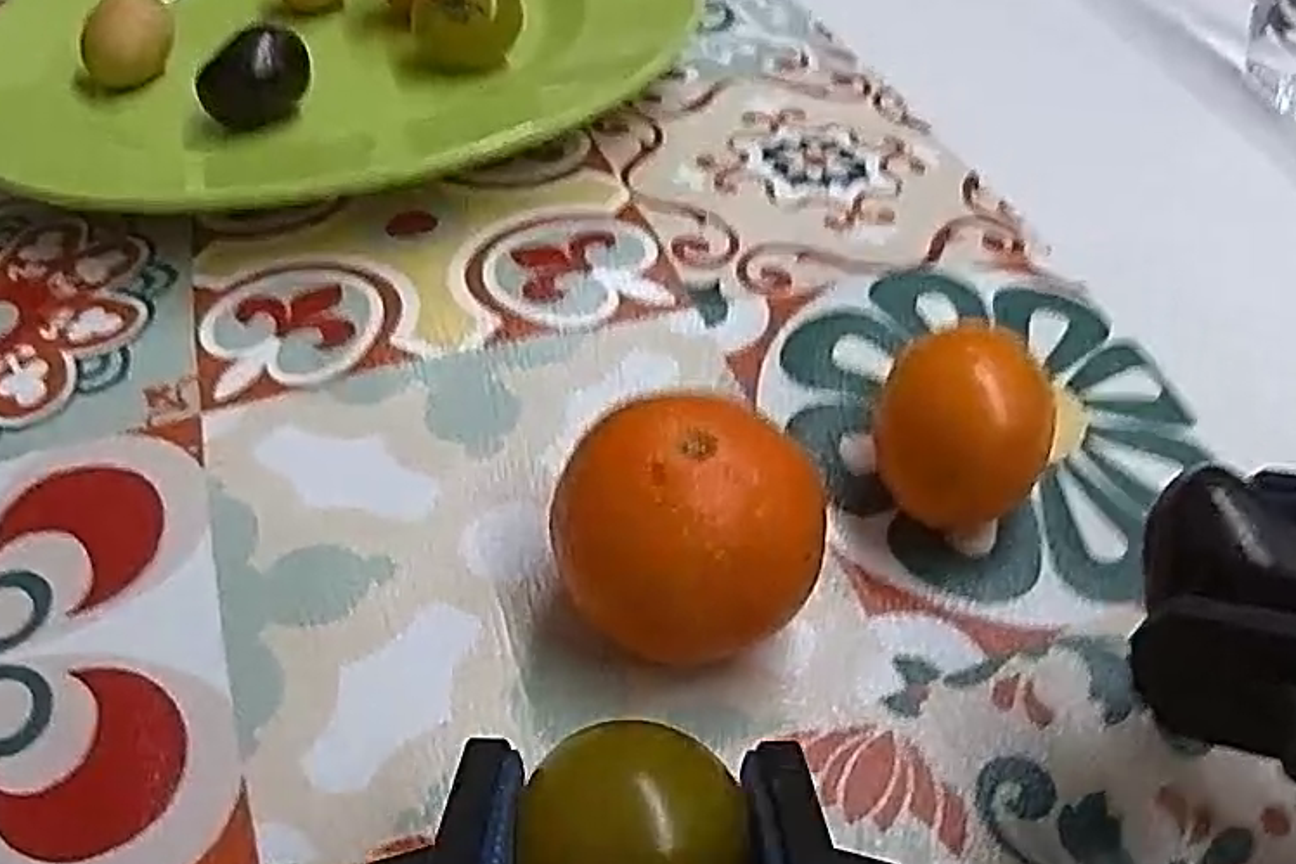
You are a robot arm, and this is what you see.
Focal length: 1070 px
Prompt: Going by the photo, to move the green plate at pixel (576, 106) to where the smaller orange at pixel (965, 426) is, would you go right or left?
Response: right

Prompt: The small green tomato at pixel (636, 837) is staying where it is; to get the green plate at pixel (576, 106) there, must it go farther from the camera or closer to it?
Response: closer

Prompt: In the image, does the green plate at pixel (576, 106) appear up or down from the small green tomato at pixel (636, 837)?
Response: up

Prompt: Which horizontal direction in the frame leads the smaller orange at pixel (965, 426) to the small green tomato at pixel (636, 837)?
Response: left

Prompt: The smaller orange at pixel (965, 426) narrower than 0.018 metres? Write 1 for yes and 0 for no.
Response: 0

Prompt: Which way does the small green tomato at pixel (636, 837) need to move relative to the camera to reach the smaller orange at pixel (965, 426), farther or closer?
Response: farther

